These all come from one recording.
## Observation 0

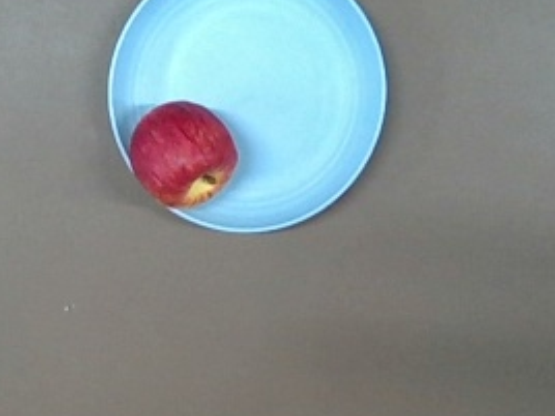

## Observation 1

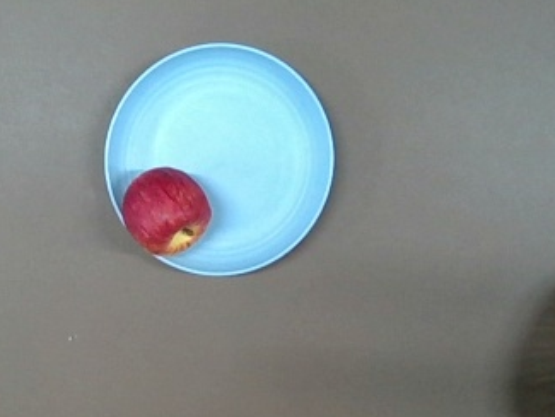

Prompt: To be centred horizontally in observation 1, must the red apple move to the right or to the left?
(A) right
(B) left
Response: (A) right

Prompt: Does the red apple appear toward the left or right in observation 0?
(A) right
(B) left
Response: (B) left

